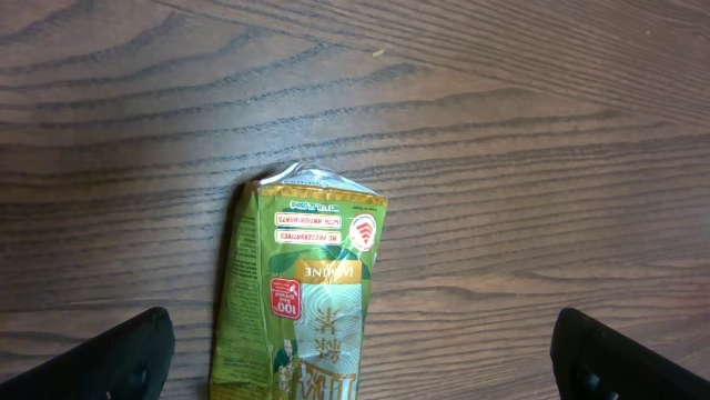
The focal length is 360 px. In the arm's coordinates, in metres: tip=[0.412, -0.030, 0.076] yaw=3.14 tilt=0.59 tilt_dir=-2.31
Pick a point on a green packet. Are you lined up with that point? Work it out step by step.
Green packet: at (308, 221)
Spot straight below the gripper: (310, 291)
Error right in the image ≈ 0.000 m
Error up in the image ≈ 0.025 m
Image right, in the arm's axes = (cos(yaw), sin(yaw)) = (cos(3.14), sin(3.14)) = (-1.000, 0.002)
Image up, in the arm's axes = (-sin(yaw), cos(yaw)) = (-0.002, -1.000)
Move = error right × image right + error up × image up = 0.000 × (-1.000, 0.002) + 0.025 × (-0.002, -1.000) = (0.000, -0.025) m
Goal = tip + move = (0.412, -0.030) + (0.000, -0.025) = (0.412, -0.055) m
Length of the move = √(0.000² + (-0.025)²) = 0.025 m
Lined up (within 0.02 m)? 0.025 ≥ 0.02, so no
